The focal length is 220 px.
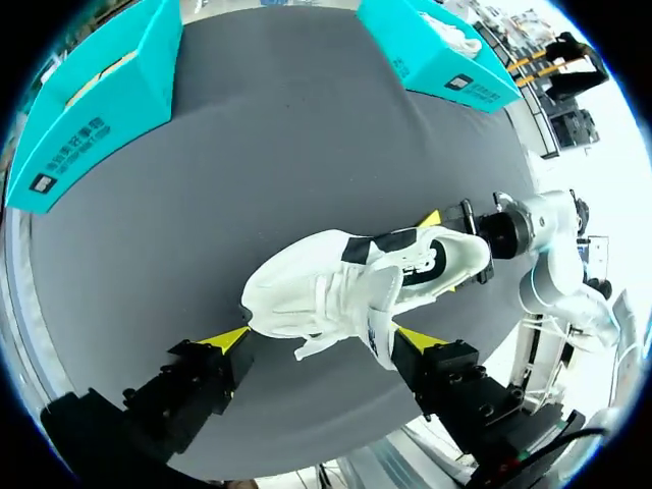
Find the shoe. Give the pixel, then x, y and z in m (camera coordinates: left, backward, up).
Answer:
[346, 295], at (-0.021, -0.192, -0.042)

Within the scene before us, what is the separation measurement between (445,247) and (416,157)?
0.506 feet

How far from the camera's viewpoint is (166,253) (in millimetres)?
217

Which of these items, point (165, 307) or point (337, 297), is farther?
point (165, 307)

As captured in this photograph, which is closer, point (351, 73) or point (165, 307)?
point (165, 307)

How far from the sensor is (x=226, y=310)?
239 mm

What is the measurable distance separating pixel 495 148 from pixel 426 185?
0.345 meters

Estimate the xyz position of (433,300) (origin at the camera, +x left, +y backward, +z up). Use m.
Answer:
(-0.131, -0.229, -0.060)

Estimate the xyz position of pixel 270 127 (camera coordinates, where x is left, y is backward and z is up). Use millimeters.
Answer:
(72, -248, 162)

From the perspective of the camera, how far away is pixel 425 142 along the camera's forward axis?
31.4cm

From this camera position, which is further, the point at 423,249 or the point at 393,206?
the point at 393,206

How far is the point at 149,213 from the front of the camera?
0.208 meters

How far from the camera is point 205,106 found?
0.220 m

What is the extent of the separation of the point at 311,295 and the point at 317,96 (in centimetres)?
28.0

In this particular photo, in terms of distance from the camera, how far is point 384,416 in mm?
304

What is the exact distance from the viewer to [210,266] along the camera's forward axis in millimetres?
234

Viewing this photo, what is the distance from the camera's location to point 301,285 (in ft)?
0.653

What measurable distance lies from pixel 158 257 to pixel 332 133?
0.286 m
